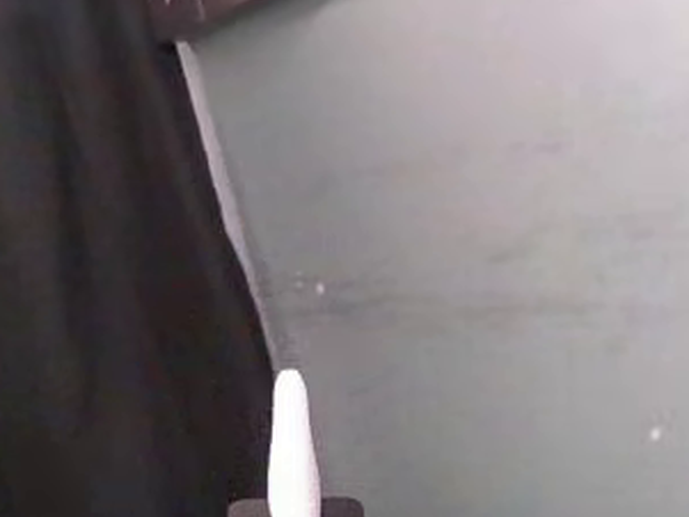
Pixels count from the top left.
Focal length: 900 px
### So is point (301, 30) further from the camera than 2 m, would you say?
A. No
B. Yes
A

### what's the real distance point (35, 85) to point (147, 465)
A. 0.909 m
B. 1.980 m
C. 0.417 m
C

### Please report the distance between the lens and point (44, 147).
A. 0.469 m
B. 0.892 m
B

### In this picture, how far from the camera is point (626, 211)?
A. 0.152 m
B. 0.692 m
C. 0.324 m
B

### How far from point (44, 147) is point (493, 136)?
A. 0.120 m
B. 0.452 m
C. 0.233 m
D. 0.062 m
B

